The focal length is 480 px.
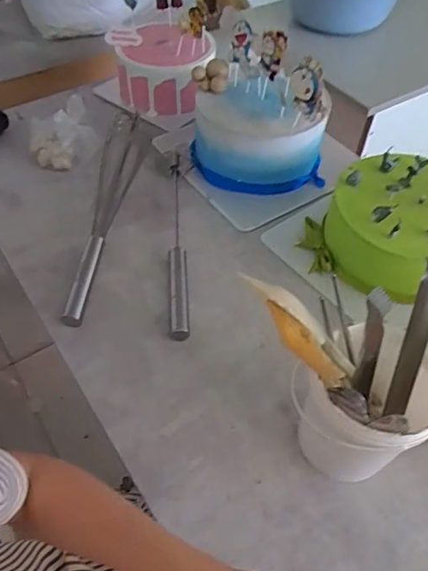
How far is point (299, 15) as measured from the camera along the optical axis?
1213 millimetres

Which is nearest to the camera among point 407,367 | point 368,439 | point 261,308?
point 368,439

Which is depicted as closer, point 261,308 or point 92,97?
point 261,308

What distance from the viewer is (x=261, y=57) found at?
0.701 meters

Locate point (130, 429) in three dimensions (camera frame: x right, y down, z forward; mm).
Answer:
(-90, 156, 513)

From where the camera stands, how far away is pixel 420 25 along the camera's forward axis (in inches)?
59.40

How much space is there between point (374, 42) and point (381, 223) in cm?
120.0

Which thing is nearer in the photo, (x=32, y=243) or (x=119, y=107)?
(x=32, y=243)

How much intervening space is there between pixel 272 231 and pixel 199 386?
0.866 ft

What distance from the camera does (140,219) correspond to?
71.2cm

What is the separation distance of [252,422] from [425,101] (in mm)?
905

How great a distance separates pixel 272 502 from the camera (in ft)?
1.545

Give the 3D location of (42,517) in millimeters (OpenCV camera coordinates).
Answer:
(-133, 180, 363)

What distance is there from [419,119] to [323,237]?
0.651m

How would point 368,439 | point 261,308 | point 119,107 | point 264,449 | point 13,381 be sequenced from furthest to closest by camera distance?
point 13,381, point 119,107, point 261,308, point 264,449, point 368,439

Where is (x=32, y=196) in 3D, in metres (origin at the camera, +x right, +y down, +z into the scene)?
(-0.281, -0.137, 0.748)

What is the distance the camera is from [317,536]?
451 mm

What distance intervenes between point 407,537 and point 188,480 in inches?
8.50

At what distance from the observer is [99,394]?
535 millimetres

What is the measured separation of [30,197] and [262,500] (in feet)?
1.817

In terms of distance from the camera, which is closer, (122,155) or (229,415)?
(229,415)

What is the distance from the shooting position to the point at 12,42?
1066 mm

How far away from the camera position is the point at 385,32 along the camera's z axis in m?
1.523
